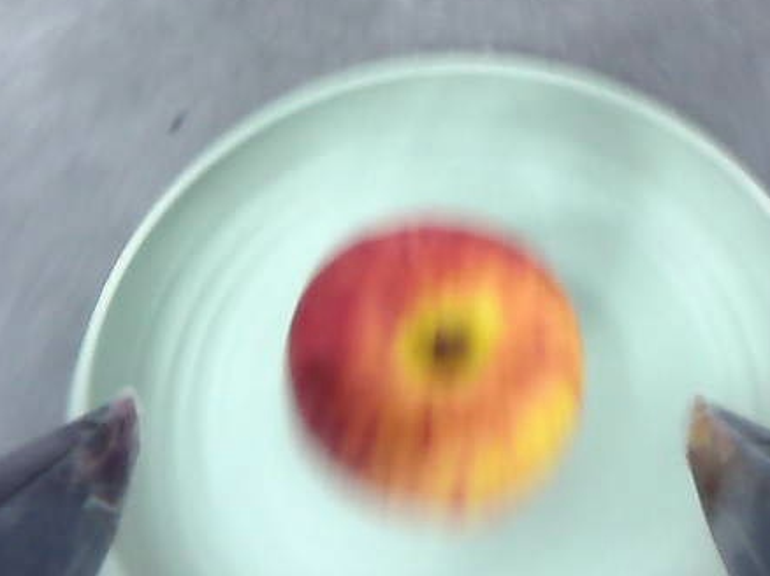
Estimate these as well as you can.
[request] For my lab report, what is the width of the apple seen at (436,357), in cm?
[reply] Around 6.3 centimetres across.
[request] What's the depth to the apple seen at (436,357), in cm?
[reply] About 16.2 centimetres.
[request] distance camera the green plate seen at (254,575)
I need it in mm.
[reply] I'd estimate 214 millimetres.
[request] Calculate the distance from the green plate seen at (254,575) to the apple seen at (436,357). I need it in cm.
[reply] Around 9.6 centimetres.
